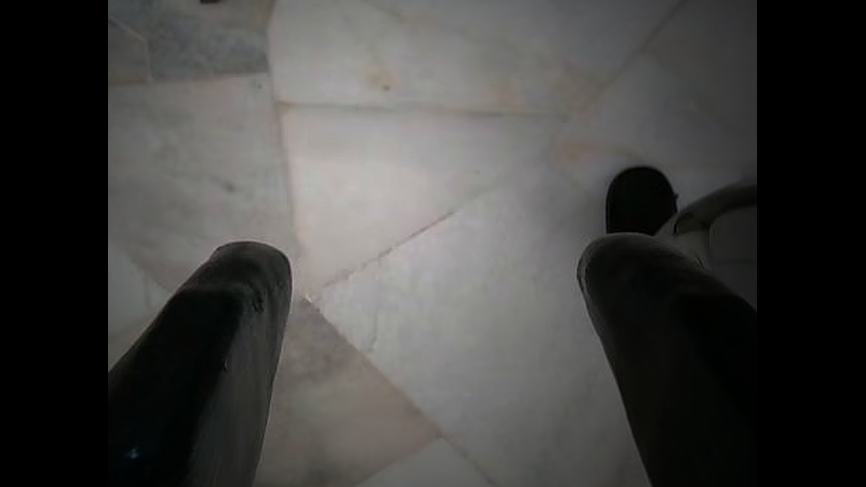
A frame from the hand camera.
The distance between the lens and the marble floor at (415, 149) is 64.8 cm.
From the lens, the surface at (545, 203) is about 63.2 cm away.
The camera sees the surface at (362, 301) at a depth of 68.1 cm.
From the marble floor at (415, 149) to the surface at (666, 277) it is 57.7 cm.
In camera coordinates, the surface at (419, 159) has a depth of 64.8 cm.
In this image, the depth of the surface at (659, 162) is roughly 61.1 cm.
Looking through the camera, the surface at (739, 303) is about 7.5 cm away.
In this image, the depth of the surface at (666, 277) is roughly 8.4 cm.
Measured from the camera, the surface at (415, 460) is 69.3 cm away.
